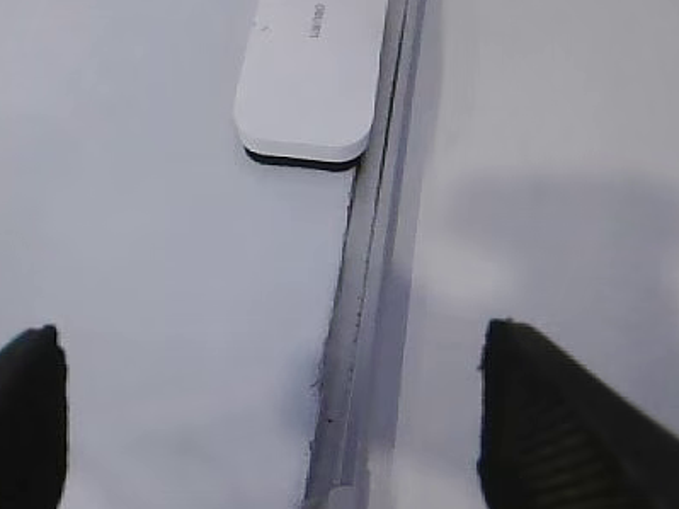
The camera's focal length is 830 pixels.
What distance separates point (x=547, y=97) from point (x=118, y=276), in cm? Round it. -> 22 centimeters
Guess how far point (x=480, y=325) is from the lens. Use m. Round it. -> 0.34 meters
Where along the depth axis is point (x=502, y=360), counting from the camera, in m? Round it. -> 0.11 meters
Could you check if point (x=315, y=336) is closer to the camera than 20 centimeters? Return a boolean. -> False
